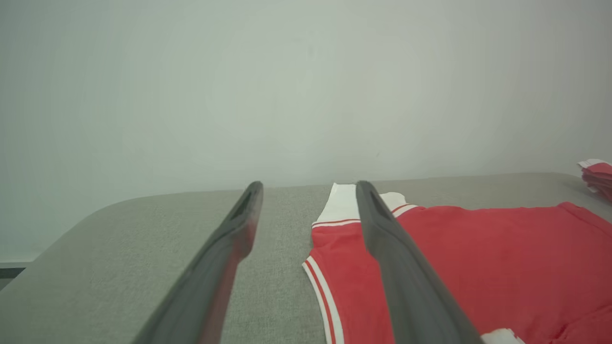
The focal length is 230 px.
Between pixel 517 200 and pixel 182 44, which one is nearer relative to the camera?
pixel 517 200

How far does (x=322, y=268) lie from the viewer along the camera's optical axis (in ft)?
0.829

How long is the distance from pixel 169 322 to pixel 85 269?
32.8 cm

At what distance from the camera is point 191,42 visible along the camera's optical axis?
0.469m

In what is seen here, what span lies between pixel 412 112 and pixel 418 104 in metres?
0.021

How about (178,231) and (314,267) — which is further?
(178,231)

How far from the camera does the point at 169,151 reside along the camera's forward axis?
554mm

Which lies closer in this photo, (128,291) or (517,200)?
(128,291)

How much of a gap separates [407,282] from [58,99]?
0.738 meters

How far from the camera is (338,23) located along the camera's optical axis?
19.26 inches

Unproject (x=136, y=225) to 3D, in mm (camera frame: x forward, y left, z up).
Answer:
(344, 263, -66)

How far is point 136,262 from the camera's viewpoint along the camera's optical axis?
10.75 inches

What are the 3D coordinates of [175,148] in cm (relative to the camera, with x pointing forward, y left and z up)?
(55.3, 32.0, 8.2)

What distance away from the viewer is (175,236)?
0.314m

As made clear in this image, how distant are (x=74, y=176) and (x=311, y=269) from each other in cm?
66.7

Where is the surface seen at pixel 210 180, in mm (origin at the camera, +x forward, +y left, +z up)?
(598, 253, 5)

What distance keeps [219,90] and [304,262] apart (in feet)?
1.429

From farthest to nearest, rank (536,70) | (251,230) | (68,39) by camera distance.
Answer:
(536,70), (68,39), (251,230)

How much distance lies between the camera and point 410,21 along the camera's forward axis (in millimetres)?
502

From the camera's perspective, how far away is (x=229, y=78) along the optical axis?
0.506 meters

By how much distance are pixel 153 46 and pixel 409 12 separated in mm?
551

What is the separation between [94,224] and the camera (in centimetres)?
35.9

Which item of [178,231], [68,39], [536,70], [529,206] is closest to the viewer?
[178,231]
